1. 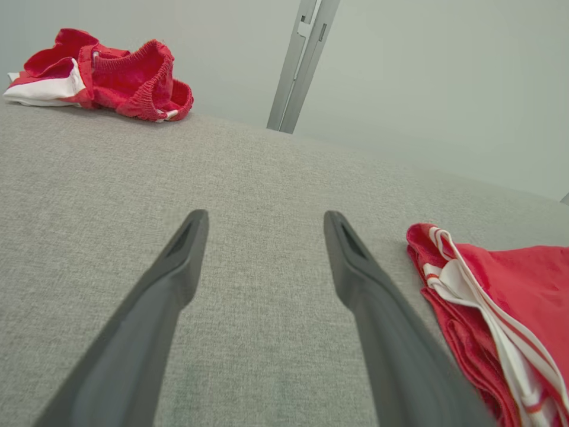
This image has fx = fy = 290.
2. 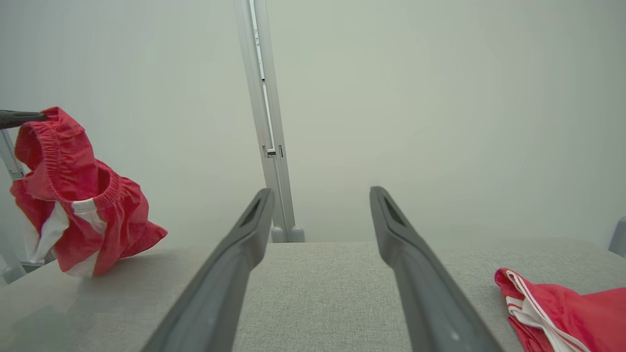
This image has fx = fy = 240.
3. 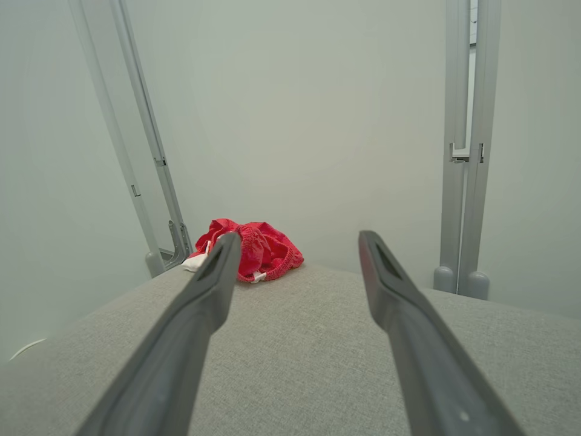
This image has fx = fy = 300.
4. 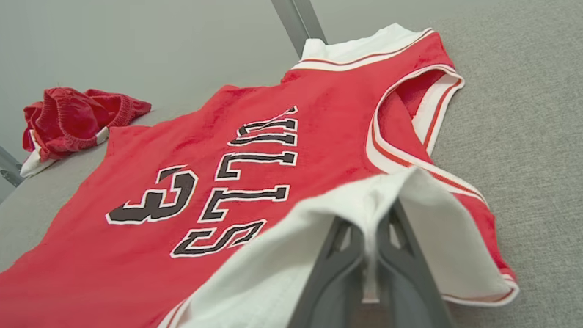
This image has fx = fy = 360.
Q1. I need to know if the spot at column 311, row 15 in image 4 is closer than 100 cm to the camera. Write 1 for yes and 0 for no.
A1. 1

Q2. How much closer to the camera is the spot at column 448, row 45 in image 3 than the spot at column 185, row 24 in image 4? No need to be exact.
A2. 31 cm

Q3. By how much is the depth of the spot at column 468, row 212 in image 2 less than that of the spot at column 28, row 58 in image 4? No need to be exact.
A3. 28 cm

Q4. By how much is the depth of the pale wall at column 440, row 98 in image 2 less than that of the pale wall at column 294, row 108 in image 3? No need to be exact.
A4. 13 cm

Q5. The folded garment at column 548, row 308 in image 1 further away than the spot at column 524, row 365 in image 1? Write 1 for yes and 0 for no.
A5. 1

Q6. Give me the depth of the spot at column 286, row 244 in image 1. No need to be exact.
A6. 24 cm

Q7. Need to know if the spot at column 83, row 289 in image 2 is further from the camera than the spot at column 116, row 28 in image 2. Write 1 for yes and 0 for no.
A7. 0

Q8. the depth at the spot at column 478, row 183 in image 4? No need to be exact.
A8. 20 cm

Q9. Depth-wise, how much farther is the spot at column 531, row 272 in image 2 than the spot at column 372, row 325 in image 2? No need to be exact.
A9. 5 cm

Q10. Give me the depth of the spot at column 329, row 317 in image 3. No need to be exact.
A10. 35 cm

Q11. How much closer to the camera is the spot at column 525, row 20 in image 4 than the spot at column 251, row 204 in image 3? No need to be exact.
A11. 63 cm

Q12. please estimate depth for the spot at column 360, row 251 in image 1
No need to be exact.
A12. 9 cm

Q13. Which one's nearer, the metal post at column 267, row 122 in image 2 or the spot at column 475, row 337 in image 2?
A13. the spot at column 475, row 337 in image 2

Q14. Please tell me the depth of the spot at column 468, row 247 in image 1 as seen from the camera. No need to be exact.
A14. 26 cm

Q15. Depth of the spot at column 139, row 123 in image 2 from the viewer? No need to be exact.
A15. 73 cm

